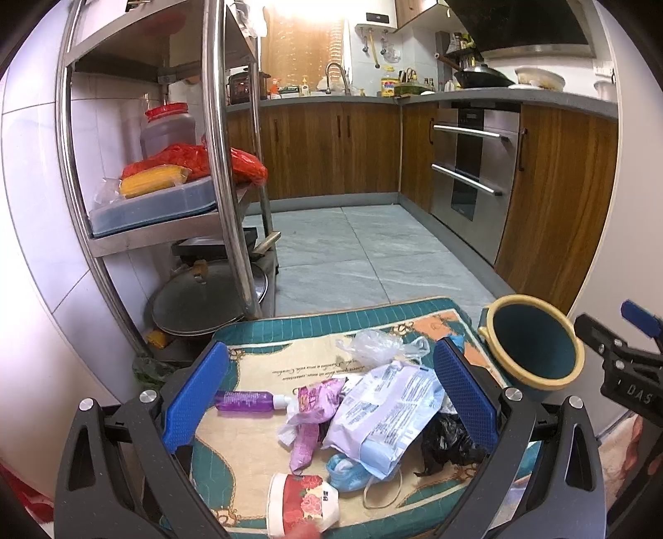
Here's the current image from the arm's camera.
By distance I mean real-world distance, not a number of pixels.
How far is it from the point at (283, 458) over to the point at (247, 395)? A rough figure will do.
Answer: 0.11 m
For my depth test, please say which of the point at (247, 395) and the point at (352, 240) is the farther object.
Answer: the point at (352, 240)
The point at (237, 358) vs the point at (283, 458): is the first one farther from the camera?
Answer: yes
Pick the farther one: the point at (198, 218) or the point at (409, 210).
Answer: the point at (409, 210)
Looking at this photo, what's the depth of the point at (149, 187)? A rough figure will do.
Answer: 0.37 m
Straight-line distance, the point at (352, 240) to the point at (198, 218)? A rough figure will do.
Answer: 1.02 m
